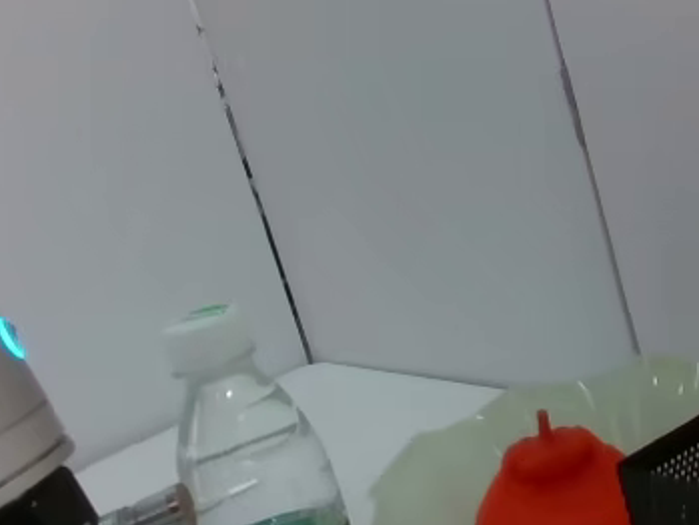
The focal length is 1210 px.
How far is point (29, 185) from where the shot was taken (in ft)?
3.093

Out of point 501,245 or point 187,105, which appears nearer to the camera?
point 501,245

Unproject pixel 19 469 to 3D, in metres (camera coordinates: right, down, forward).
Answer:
(-0.088, 0.056, 0.337)

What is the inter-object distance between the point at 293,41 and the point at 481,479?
410 mm

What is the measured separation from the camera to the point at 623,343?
2.363 ft

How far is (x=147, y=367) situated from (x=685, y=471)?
653 millimetres

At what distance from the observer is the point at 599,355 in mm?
741

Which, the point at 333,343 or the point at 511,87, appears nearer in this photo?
the point at 511,87

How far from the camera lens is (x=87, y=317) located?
96.9 centimetres

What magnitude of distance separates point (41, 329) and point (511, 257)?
385mm

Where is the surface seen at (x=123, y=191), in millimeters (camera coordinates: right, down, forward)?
(-177, -56, 978)

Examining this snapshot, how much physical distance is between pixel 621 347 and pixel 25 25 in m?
0.510

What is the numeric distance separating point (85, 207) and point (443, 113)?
1.067 ft

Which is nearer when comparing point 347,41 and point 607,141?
point 607,141

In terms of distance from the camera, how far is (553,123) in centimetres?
69.7

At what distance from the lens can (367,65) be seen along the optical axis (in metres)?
0.830

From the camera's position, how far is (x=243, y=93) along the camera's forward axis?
98.5cm

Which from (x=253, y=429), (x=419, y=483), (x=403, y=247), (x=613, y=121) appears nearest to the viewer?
(x=253, y=429)

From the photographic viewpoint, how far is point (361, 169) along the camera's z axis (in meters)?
0.886

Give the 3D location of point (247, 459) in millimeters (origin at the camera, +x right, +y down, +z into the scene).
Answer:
(-39, 76, 469)

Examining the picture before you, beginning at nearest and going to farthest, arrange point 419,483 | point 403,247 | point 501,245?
point 419,483 < point 501,245 < point 403,247

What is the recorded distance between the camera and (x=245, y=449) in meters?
0.470

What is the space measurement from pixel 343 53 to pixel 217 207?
8.77 inches
